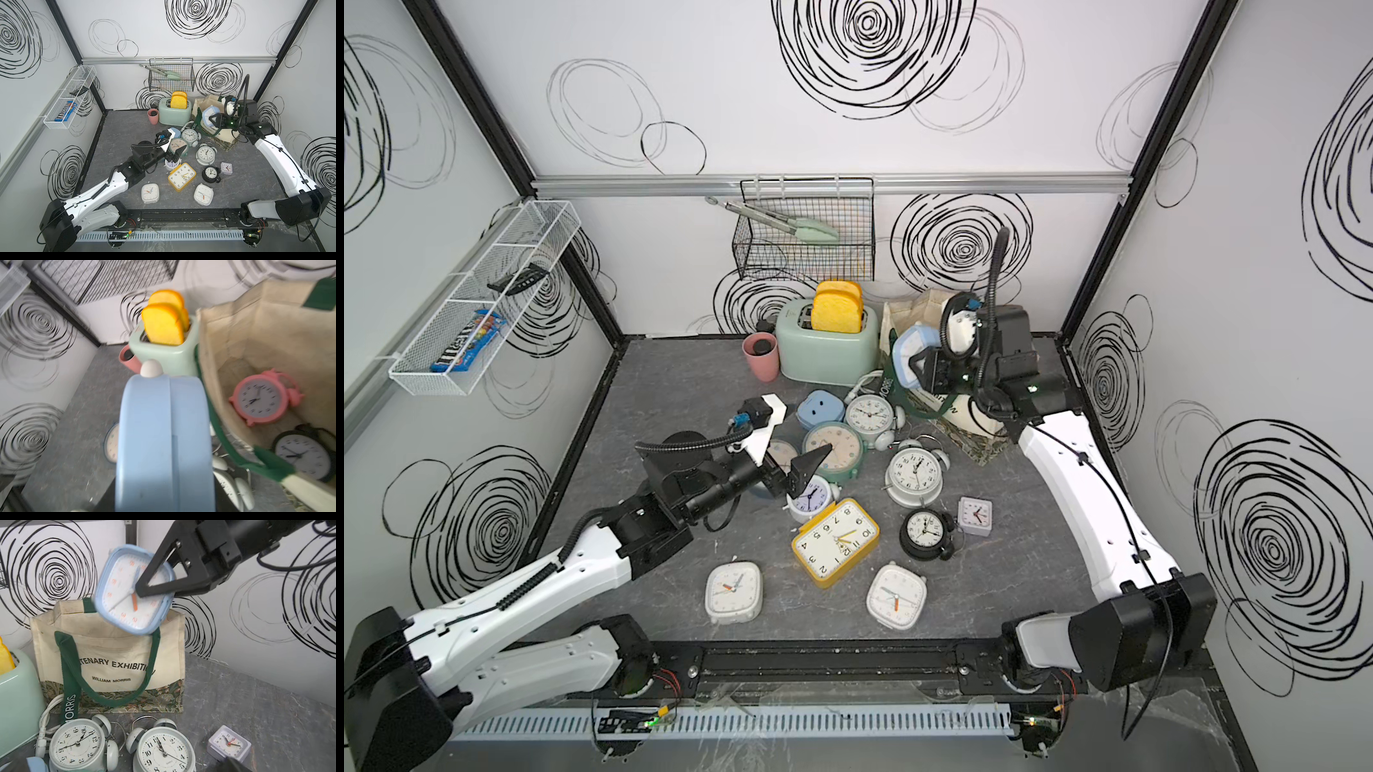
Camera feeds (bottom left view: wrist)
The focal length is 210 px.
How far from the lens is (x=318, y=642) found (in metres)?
0.63

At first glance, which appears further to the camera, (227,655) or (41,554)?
(227,655)

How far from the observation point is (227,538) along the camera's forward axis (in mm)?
201

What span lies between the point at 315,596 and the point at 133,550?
53.3 centimetres

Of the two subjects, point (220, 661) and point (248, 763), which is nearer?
point (248, 763)

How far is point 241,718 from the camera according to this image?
53.9 cm

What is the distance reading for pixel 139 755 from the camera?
36.4 cm

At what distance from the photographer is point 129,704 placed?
1.635ft

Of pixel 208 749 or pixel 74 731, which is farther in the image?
pixel 208 749

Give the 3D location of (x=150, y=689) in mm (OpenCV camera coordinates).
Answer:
(-42, 89, 458)

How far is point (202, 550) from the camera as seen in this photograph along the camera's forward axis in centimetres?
20.7

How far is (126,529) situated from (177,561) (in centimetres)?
62.9

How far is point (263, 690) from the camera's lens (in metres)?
0.63

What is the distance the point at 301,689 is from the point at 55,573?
0.78 metres

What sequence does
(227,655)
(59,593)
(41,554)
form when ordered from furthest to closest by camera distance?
(227,655), (59,593), (41,554)

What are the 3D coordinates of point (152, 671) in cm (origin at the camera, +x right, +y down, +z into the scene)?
(-3.5, 4.9, 42.6)

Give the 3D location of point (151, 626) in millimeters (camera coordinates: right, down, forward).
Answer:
(-20, -21, 233)

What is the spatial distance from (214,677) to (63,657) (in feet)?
1.47

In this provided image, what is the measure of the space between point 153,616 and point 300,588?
0.51 m

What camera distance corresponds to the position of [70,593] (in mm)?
622

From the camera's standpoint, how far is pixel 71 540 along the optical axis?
0.57 m

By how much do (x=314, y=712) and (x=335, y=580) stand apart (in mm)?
293

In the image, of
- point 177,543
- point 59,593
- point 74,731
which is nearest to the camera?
point 177,543
